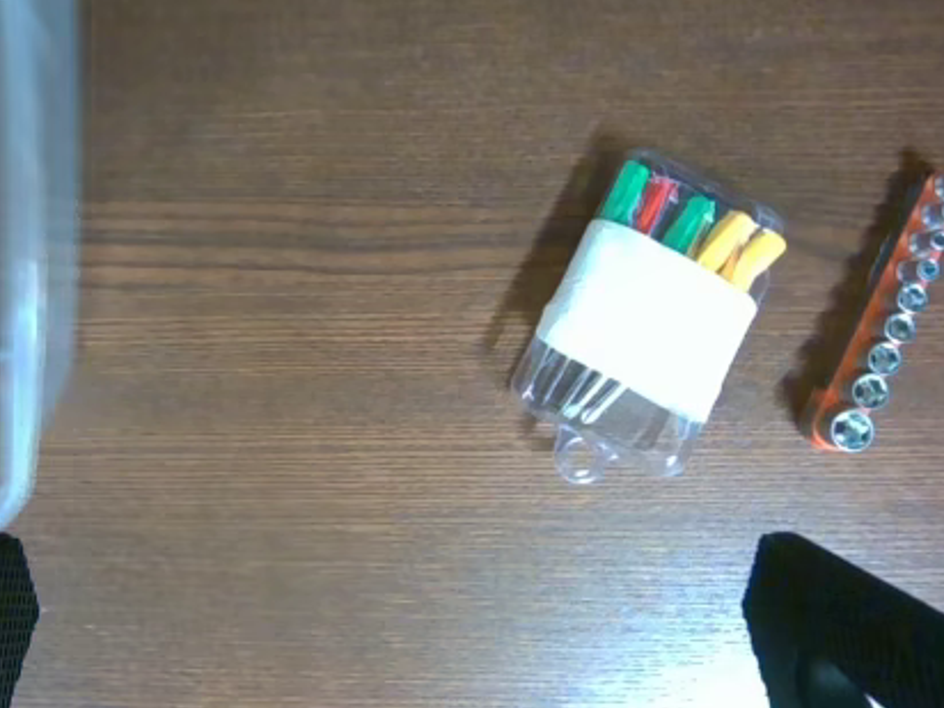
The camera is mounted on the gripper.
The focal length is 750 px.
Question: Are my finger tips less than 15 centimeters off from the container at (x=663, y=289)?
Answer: no

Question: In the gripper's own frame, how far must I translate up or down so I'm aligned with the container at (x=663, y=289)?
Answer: down: 4.0 centimeters

